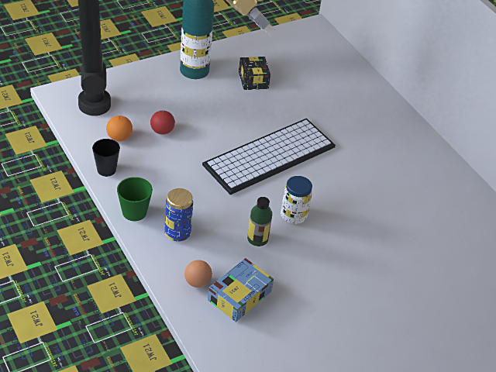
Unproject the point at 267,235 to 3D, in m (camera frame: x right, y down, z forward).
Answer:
(0.049, 0.121, 2.291)

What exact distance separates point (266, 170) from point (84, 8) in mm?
627

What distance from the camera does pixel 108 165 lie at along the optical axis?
2391 millimetres

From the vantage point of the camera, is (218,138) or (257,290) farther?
(218,138)

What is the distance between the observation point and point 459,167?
257.7cm

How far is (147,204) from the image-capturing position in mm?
2297

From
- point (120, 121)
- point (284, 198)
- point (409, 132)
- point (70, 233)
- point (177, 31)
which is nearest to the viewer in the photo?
point (284, 198)

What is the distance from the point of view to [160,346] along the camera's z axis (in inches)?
125.51

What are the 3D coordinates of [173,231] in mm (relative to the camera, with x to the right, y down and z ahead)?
(-182, 110, 2260)

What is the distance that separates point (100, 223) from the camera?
3.557 metres

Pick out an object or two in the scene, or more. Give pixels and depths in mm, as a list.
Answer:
- jar [178,215]: 2216 mm
- keyboard [267,156]: 2513 mm

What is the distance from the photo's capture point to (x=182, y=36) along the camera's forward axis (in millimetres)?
2666

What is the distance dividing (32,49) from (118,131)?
1.962 metres

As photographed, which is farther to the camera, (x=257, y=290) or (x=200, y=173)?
(x=200, y=173)

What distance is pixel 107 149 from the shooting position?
2430mm

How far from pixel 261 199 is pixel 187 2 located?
0.676 m

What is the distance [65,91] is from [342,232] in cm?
90.1

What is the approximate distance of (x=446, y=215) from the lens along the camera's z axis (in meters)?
2.442
